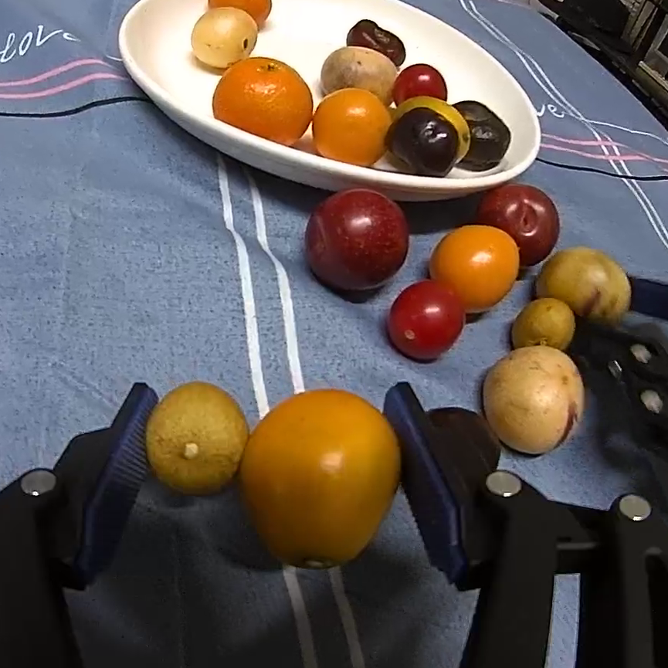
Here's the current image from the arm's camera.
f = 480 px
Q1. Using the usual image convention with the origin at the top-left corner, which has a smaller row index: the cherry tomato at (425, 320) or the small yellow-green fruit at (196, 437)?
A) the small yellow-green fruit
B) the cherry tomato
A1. B

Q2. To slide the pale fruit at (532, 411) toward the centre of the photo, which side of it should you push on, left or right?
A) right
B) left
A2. A

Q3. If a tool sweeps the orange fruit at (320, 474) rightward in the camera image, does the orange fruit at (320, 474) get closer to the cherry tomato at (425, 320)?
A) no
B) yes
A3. B

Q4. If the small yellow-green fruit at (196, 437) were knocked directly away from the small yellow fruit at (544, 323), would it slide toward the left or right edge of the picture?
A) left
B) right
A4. A

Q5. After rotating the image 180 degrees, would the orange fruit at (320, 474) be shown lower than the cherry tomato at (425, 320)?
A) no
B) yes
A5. A

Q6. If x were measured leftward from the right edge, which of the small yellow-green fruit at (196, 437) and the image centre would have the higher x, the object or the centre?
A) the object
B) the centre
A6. A

